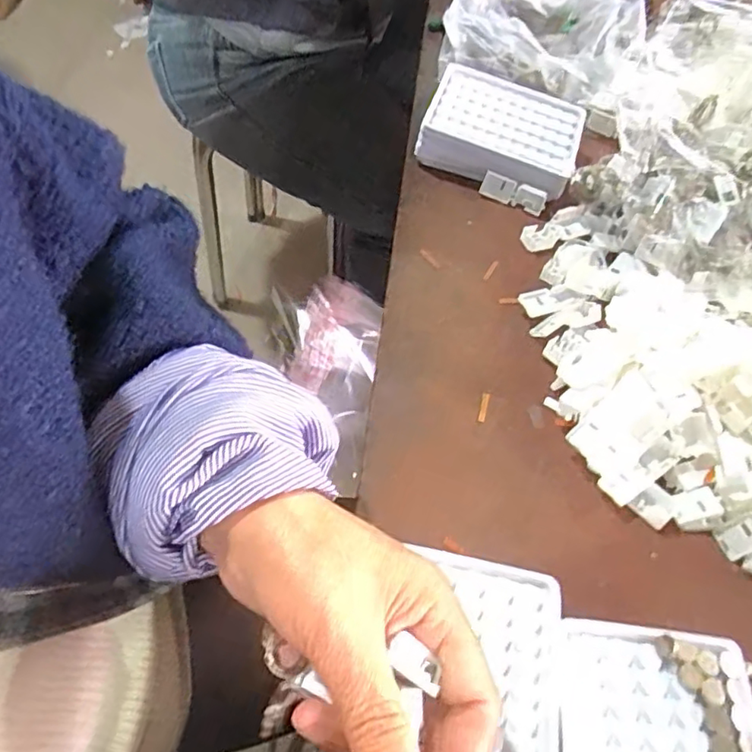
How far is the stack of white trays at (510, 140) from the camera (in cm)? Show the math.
Endpoints: (426, 110), (577, 155)
Actual size ≈ 13.9 cm
Size in the image = √((577 − 426)² + (155 − 110)²) = 158 px
Focal length ≈ 580 px
Depth = focal length × actual size ÷ size in the image = 580 × 13.9 ÷ 158 = 51.0 cm
